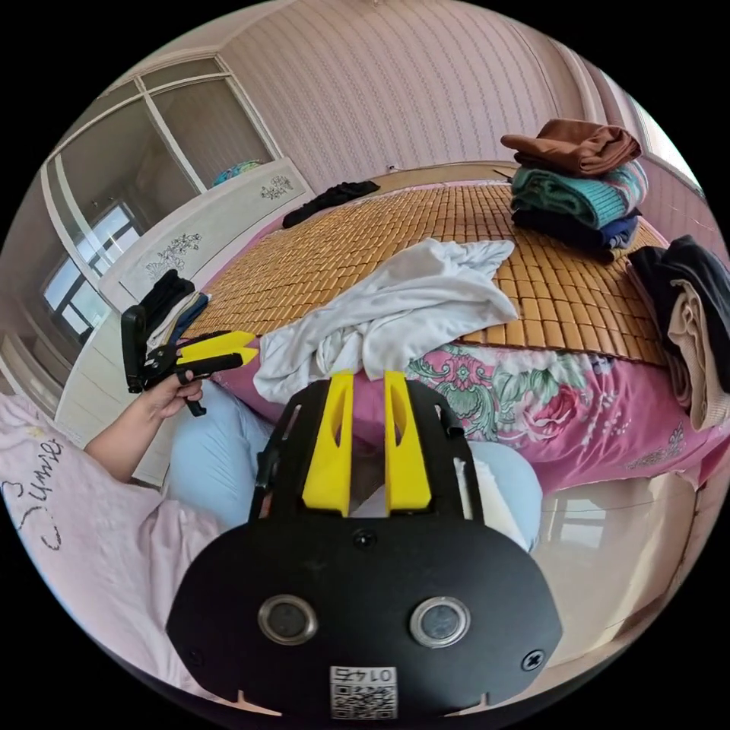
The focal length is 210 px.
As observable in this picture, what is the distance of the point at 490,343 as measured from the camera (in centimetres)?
20.2

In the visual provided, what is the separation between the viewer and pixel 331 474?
0.065m

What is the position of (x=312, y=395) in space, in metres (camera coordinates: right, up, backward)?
(-0.025, -0.010, -0.098)

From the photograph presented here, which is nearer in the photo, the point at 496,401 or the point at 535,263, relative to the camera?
the point at 496,401

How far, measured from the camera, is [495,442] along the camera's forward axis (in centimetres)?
18.1

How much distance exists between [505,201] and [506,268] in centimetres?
40.1

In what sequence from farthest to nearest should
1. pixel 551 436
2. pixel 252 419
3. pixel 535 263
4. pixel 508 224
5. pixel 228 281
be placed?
pixel 228 281
pixel 252 419
pixel 508 224
pixel 535 263
pixel 551 436

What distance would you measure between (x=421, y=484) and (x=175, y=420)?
0.557 meters

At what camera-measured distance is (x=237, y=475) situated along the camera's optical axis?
39.4 cm

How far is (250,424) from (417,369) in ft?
1.452

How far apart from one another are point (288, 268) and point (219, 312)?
0.864ft

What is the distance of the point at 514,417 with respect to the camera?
17.3cm

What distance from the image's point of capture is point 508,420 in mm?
176

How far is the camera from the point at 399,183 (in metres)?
0.866

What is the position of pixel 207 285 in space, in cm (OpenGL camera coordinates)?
(-89.0, 49.2, -96.1)

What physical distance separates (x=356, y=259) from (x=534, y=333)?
35.8 cm

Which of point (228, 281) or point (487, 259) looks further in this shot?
point (228, 281)

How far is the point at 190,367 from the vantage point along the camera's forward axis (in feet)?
0.711

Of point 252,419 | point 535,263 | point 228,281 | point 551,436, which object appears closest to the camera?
point 551,436

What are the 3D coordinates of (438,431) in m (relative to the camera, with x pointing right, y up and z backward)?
(0.029, -0.023, -0.079)

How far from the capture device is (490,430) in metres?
0.184

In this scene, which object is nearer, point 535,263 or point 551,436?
point 551,436

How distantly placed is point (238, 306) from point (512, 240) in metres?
0.655
